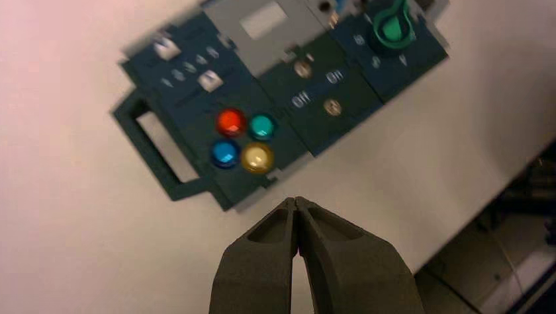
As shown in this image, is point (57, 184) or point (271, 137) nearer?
point (271, 137)

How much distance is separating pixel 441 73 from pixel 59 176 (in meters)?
0.55

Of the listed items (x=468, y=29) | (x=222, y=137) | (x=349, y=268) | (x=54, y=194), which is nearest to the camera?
(x=349, y=268)

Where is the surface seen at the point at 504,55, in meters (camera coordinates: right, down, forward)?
(0.338, -0.152, 0.426)

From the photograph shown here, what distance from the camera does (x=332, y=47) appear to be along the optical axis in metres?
0.32

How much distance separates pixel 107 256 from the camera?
14.35 inches

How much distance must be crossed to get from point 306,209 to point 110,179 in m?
0.35

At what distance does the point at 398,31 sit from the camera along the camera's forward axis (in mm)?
306

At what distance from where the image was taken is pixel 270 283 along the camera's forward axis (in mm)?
70

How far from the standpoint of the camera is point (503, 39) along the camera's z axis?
430 mm

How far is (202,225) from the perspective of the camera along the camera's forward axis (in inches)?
14.79

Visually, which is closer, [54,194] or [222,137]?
[222,137]

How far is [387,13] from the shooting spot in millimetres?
308

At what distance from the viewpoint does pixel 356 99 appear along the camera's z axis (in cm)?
31.6

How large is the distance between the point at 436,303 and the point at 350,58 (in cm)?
42.2

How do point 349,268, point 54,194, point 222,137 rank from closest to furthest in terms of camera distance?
point 349,268 < point 222,137 < point 54,194

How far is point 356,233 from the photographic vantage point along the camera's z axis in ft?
0.31

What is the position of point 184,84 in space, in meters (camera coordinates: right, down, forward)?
(-0.100, -0.078, 0.307)

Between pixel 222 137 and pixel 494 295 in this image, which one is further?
pixel 494 295

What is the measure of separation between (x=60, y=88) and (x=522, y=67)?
664mm

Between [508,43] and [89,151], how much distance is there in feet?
2.04

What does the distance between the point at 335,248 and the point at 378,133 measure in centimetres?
34.8

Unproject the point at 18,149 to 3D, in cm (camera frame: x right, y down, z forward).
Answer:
(-34.4, -1.0, 37.5)
